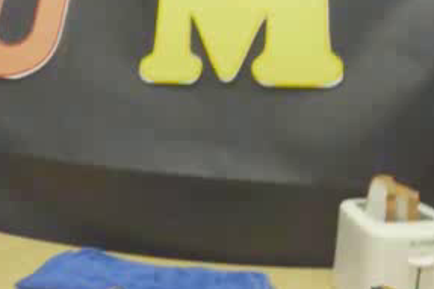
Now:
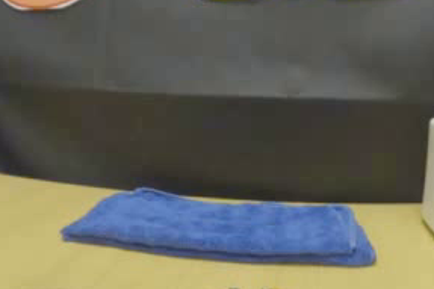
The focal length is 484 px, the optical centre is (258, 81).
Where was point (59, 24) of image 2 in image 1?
[14, 94]
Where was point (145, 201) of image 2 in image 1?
[89, 261]
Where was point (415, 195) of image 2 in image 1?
[328, 263]
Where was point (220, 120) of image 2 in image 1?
[156, 192]
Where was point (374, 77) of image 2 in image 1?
[293, 163]
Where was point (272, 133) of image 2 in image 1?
[202, 207]
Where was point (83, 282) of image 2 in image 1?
out of view
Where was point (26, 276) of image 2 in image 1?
out of view
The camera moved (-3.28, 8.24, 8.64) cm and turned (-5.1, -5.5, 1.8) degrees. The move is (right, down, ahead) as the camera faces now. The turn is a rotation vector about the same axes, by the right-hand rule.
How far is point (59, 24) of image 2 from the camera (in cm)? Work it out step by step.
Match in image 1: (14, 94)
Lens distortion: too large to triangulate
Depth ≈ 85.7 cm
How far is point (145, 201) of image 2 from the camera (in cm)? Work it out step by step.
Match in image 1: (89, 261)
Lens distortion: too large to triangulate
Depth ≈ 64.0 cm
